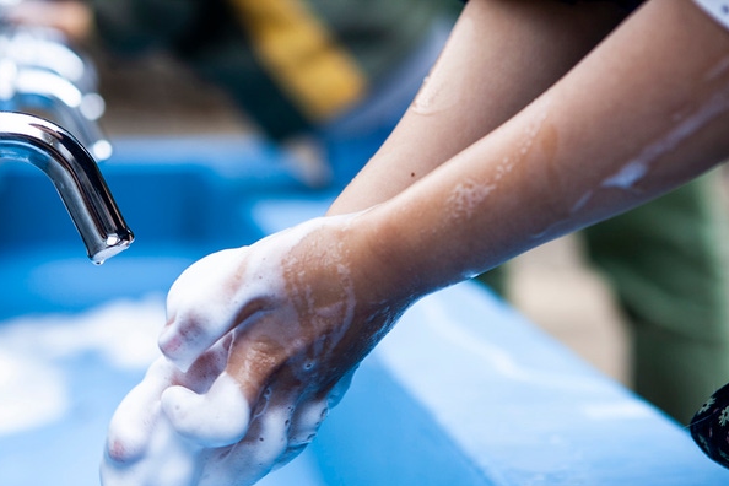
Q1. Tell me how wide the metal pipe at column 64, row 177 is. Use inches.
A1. Around 0.8 inches.

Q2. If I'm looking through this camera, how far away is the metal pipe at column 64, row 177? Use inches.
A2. Around 25.8 inches.

